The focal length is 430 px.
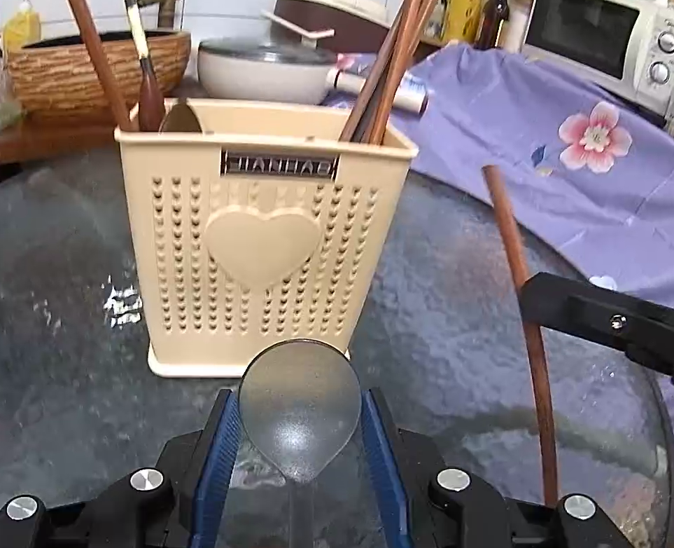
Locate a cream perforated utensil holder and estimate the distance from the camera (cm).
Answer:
[266,238], 20.8 cm

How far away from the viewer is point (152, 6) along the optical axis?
850mm

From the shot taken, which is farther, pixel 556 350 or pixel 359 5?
pixel 359 5

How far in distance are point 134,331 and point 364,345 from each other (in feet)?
0.554

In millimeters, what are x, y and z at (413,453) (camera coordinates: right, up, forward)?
(18, -40, 90)

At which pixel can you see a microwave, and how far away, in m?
(609, 31), 0.718 m

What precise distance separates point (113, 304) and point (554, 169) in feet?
2.653

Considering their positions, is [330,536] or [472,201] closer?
[330,536]

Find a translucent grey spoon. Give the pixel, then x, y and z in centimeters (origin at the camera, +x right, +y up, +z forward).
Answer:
(301, 413), at (-1.0, -4.0, 11.8)

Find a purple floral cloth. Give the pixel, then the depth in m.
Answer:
(619, 196), 0.663 m

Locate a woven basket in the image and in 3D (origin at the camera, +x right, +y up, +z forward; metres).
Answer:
(55, 76), at (-0.463, 0.339, 0.553)

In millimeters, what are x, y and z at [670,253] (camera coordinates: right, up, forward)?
(547, 39, 547)

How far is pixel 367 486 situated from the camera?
221 mm

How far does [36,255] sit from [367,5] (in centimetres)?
96.0

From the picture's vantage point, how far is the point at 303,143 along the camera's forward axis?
7.19 inches

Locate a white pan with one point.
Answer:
(266, 73)

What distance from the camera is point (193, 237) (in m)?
0.201

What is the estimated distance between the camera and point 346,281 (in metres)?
0.240

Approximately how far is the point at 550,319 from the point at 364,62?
880 millimetres

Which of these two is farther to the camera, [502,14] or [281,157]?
[502,14]

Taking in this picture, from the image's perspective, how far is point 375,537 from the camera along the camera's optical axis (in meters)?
0.196

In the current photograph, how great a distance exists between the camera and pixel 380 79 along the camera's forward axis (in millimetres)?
240

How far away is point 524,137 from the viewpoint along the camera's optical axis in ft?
2.748
